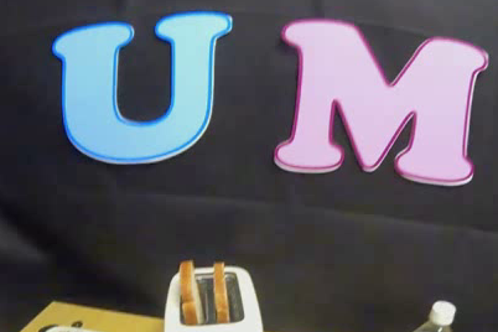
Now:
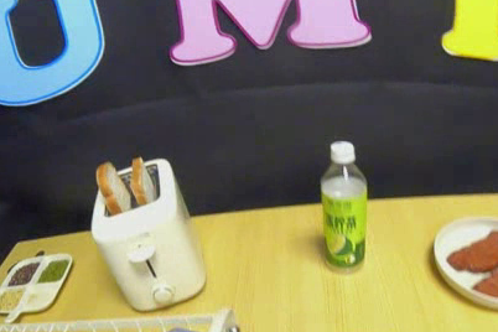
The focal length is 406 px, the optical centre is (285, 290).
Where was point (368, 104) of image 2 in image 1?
[449, 249]
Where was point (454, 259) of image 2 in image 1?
out of view
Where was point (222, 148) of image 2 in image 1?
[298, 266]
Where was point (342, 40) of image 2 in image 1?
[445, 177]
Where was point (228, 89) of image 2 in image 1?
[321, 206]
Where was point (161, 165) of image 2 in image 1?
[241, 276]
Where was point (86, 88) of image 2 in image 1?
[176, 163]
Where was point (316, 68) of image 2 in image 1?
[411, 202]
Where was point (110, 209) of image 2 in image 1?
[187, 318]
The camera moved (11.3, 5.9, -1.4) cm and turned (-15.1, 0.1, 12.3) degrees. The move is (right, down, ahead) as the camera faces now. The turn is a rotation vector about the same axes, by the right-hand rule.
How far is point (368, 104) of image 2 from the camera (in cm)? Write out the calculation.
In image 1: (449, 249)
Lens distortion: too large to triangulate
Depth ≈ 69.8 cm
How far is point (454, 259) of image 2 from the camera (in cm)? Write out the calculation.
In image 1: out of view, so can't triangulate
Depth ≈ 57.2 cm
